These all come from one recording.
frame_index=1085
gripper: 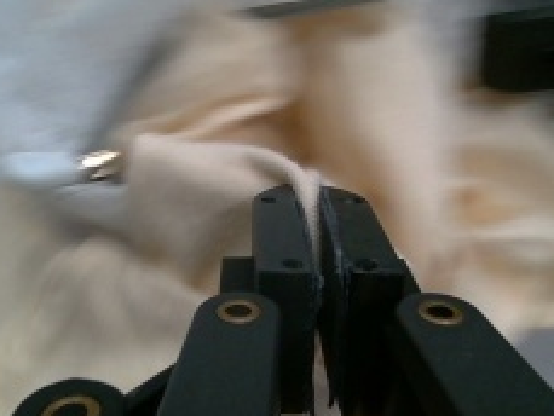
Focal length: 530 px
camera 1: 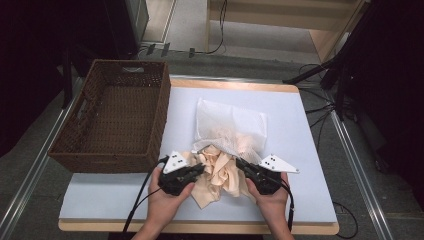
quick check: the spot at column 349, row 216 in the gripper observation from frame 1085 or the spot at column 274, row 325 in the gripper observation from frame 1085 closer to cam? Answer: The spot at column 274, row 325 in the gripper observation from frame 1085.
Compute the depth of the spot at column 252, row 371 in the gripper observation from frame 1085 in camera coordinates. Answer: 62 mm.
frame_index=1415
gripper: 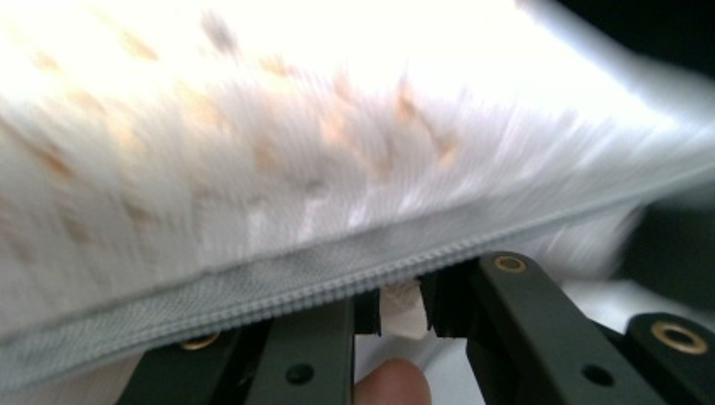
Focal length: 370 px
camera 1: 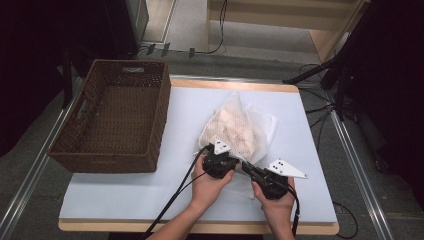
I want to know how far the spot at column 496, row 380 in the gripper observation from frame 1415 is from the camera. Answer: 69 mm.
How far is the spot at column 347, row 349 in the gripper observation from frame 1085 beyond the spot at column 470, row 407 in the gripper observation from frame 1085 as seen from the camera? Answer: 24 mm.
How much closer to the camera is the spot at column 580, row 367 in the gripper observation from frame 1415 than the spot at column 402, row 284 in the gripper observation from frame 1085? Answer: 28 mm.
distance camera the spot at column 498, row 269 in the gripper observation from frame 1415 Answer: 74 mm.
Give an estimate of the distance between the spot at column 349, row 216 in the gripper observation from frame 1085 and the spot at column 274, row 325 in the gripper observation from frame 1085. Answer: 31 mm.
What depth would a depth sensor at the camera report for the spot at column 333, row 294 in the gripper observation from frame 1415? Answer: 67 mm.
